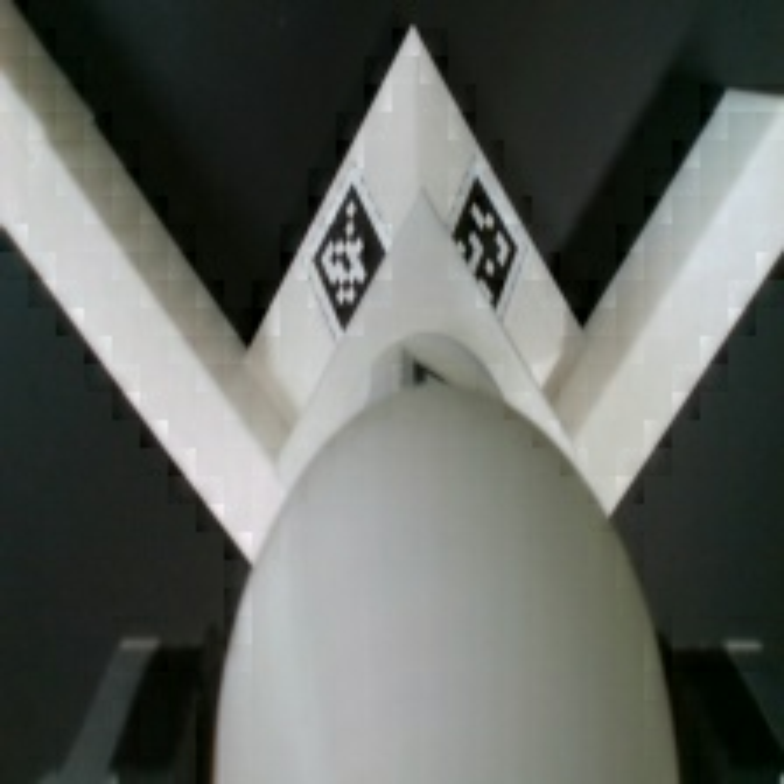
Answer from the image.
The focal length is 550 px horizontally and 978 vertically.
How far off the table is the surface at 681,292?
3.0 cm.

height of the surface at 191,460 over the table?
3.0 cm.

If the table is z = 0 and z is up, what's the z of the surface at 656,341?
3.0 cm.

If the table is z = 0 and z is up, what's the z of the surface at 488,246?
1.6 cm.

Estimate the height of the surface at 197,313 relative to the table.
1.5 cm.

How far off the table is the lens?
19.1 cm.

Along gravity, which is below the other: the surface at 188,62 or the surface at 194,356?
The surface at 188,62.

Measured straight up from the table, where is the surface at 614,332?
1.7 cm.

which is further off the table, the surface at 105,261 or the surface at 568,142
The surface at 105,261.

